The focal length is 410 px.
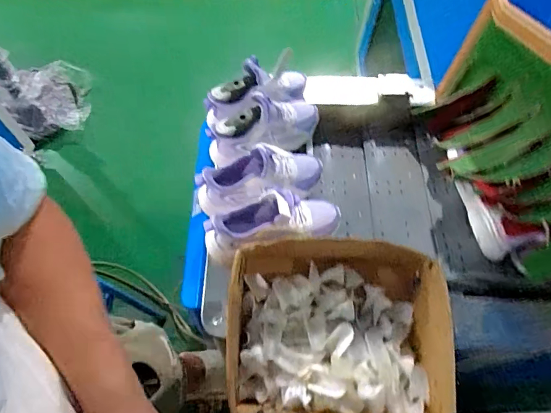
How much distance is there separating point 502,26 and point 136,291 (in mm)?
1289

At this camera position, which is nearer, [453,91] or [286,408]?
[286,408]

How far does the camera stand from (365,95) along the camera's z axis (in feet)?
3.561

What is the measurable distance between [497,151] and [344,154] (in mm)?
305

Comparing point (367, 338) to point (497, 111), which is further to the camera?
point (497, 111)

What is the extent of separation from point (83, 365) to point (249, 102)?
0.560m

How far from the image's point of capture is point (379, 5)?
145.7cm

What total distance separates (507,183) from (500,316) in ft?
0.751

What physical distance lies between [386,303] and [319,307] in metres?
0.116

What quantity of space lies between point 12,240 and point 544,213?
0.780 meters

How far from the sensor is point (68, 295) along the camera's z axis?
0.375 meters

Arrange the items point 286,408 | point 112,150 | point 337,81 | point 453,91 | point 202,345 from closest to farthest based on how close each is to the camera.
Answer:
point 286,408 → point 453,91 → point 337,81 → point 202,345 → point 112,150

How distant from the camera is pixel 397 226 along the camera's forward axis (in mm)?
857

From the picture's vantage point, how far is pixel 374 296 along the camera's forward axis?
70.5cm

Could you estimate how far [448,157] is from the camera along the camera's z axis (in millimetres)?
836

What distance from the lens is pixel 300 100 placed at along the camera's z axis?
2.947 feet

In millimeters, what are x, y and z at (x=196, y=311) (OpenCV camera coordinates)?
(-146, 192, 768)

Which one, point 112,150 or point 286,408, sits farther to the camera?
point 112,150

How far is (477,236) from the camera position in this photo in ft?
2.565

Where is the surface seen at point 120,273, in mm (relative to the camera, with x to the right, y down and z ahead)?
(-555, 236, 1462)

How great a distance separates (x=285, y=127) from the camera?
823 millimetres

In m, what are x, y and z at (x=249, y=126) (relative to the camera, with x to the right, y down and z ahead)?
(-0.049, -0.152, 0.773)

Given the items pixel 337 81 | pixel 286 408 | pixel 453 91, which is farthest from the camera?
pixel 337 81
